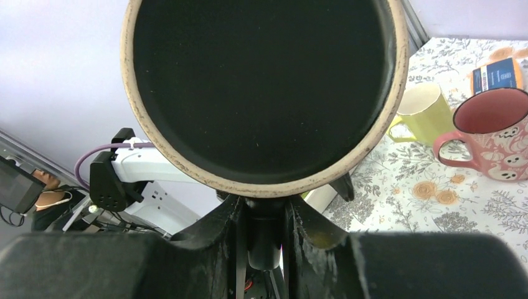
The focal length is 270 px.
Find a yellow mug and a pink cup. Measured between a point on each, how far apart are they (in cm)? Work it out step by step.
Yellow mug: pixel (424, 112), depth ≈ 46.2 cm
Pink cup: pixel (490, 118), depth ≈ 40.2 cm
Gap in the image plane ≈ 6.8 cm
Depth gap = 46.2 - 40.2 = 6.0 cm
Total distance = √(gap in the image plane² + depth gap²) = √(6.8² + 6.0²) = 9.1 cm
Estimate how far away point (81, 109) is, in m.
0.72
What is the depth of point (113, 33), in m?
0.66
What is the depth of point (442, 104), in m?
0.47
